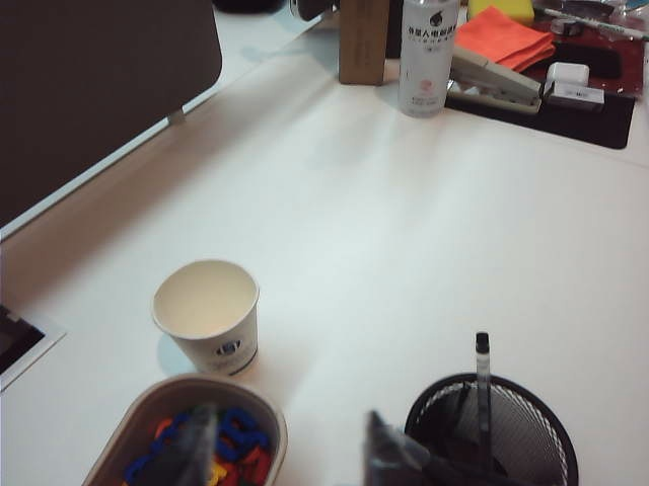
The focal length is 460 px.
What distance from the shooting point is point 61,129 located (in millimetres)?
485

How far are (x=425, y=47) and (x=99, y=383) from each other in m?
0.497

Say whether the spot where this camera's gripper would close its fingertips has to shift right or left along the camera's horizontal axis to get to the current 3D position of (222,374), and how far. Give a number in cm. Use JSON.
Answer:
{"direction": "left", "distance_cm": 7.8}

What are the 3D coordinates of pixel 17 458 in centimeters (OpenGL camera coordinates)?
(-23.5, -16.0, -34.1)

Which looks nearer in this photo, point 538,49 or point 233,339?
point 233,339

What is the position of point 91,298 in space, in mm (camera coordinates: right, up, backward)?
(-229, -51, -439)

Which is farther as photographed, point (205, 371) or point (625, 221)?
point (625, 221)

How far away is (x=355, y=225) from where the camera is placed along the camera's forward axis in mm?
499

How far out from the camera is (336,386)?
1.229 feet

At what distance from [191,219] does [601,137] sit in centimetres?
52.3

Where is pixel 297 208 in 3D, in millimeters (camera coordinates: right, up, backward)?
(-40, 41, -519)

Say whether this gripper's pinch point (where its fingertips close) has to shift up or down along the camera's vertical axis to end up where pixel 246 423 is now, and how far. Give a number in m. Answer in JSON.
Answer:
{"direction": "down", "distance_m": 0.090}

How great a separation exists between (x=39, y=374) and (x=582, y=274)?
1.633 feet

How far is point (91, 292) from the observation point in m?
0.444

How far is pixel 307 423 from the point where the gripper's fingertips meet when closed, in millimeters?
279

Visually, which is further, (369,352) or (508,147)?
(508,147)

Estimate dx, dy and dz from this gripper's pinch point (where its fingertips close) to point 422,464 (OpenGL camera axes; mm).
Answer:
(55, -75, -143)

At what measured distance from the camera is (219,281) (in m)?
0.354

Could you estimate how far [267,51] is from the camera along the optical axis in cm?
78.2

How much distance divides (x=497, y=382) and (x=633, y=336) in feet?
0.681

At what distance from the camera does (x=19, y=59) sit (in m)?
0.420

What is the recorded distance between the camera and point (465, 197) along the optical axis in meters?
0.526

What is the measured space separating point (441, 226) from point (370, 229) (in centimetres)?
7.7

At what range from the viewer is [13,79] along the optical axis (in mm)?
422

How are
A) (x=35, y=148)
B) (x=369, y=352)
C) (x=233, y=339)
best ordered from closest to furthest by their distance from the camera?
(x=233, y=339), (x=369, y=352), (x=35, y=148)

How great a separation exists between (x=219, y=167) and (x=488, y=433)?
0.431 m

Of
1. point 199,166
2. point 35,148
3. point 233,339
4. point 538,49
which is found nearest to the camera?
point 233,339
